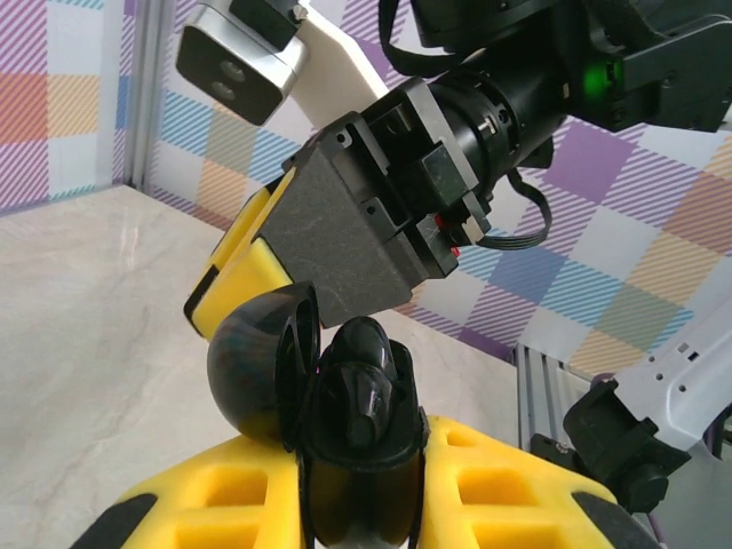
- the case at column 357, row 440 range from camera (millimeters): 68
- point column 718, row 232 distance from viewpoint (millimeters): 601
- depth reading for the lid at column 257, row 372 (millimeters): 68
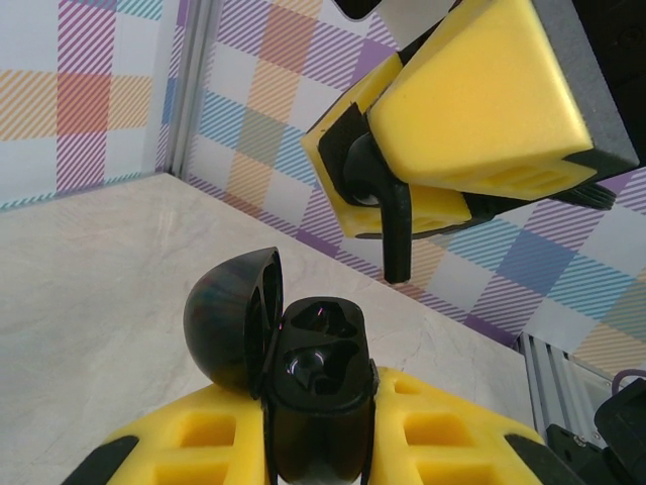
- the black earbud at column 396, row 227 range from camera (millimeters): 79
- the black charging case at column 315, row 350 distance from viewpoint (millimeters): 82
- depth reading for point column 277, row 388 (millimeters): 71
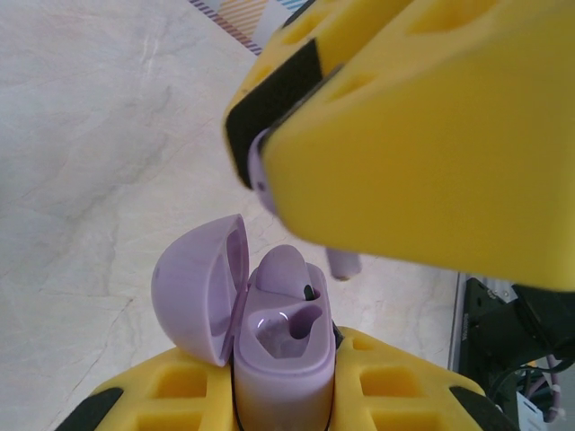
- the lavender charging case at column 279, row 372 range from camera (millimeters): 61
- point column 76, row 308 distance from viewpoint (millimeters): 240
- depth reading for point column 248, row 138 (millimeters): 60
